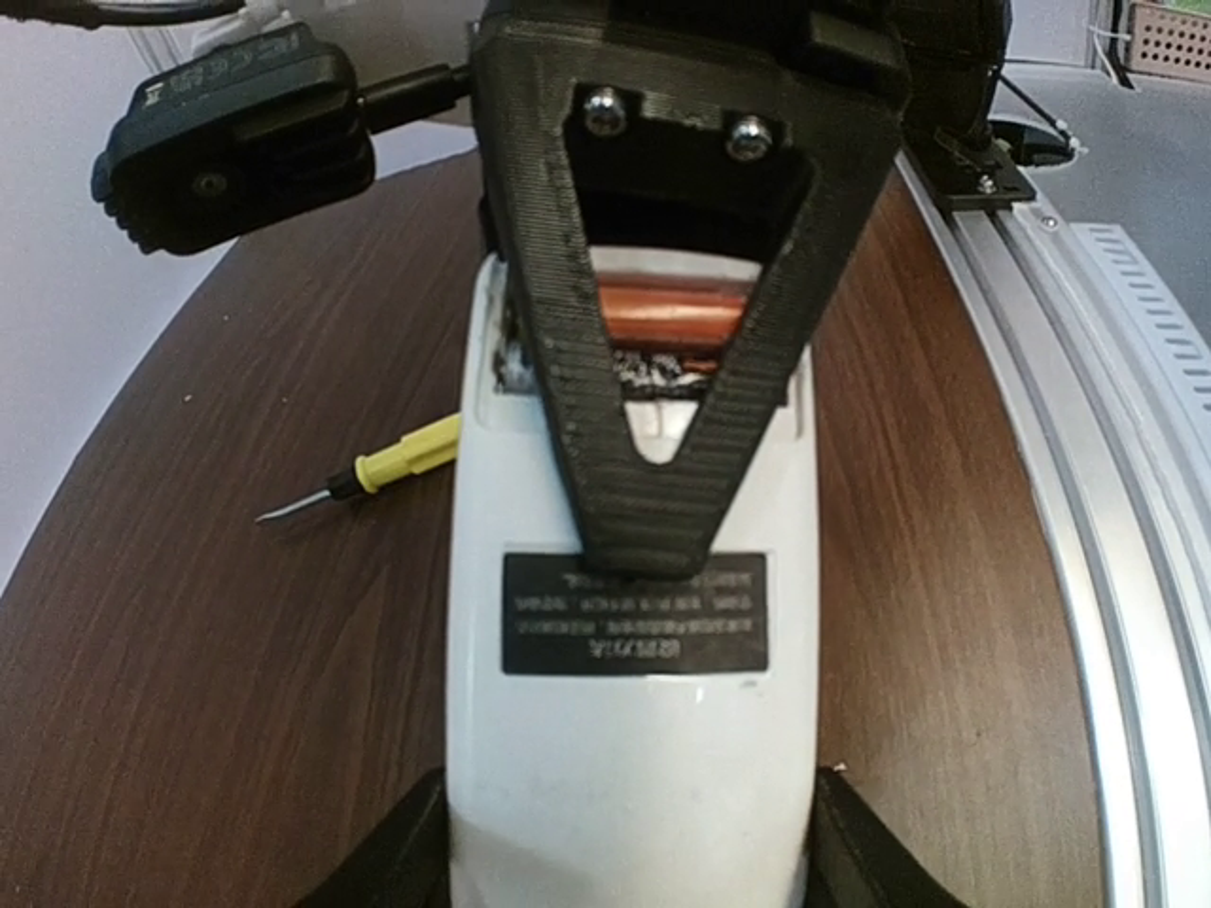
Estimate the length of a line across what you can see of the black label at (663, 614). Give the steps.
True size ≈ 3.6 cm
Opposite edges: (504, 614), (767, 614)
Size in the image = 767 - 504 = 263 px
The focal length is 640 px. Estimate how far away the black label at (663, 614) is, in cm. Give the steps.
Distance = focal length * true size / size in the image = 640 * 3.6 / 263 = 8.8 cm
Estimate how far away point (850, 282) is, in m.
0.31
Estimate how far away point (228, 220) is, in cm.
10.5
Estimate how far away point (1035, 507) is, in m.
0.21
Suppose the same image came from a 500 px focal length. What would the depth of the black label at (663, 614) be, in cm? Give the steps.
Distance = focal length * true size / size in the image = 500 * 3.6 / 263 = 6.8 cm
